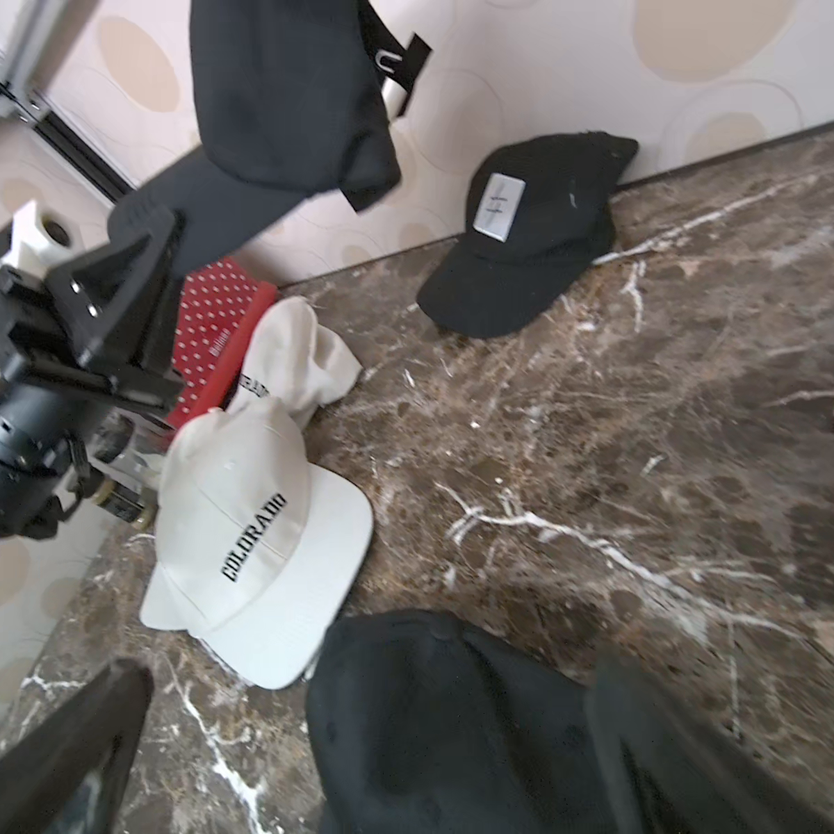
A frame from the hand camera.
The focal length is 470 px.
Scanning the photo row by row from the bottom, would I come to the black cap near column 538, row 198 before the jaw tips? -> no
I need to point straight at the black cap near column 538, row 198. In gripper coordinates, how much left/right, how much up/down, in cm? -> right by 14.1 centimetres; up by 6.3 centimetres
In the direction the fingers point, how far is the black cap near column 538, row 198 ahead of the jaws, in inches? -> around 14.9 inches
